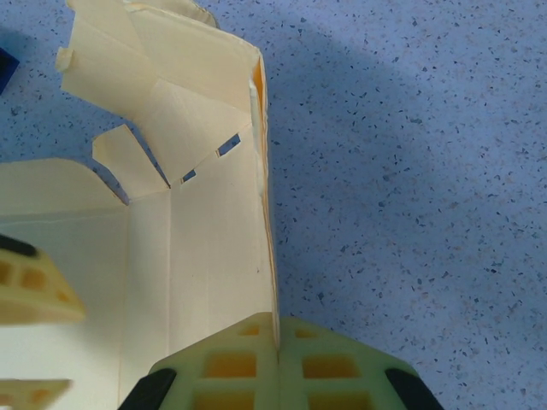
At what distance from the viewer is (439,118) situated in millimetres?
217

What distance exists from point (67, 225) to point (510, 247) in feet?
0.862

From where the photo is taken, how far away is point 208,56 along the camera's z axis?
107 millimetres

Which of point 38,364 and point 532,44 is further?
point 532,44

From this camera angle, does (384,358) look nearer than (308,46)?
Yes

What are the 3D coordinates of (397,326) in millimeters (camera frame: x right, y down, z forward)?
(71, 69, 194)

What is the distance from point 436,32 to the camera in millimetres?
230

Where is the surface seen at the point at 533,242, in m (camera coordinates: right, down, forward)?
(0.154, 0.020, 0.197)

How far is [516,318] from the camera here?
0.189 meters

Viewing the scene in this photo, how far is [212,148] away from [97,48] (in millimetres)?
64

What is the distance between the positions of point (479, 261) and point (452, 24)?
0.163 m

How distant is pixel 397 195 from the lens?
0.686 feet

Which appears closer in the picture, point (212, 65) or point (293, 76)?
point (212, 65)

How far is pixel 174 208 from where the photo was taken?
189 millimetres

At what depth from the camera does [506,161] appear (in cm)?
20.8

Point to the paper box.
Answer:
(201, 248)

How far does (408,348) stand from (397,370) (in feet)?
0.484

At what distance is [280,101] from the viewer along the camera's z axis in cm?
22.8
